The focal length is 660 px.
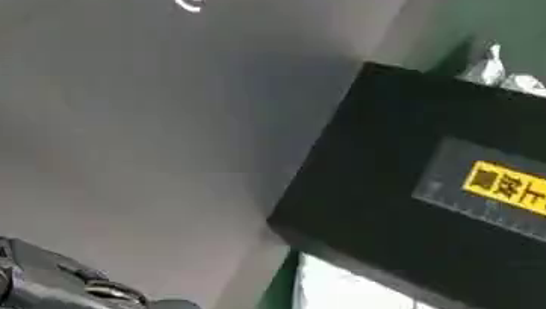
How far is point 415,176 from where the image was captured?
1.403 ft

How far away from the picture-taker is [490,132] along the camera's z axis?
1.379ft

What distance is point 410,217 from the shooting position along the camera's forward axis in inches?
16.25

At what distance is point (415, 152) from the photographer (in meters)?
0.44

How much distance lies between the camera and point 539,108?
415 mm

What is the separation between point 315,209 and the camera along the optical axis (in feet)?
1.47

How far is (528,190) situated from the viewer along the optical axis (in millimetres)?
388

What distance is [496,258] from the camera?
1.224ft

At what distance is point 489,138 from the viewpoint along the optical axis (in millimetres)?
418
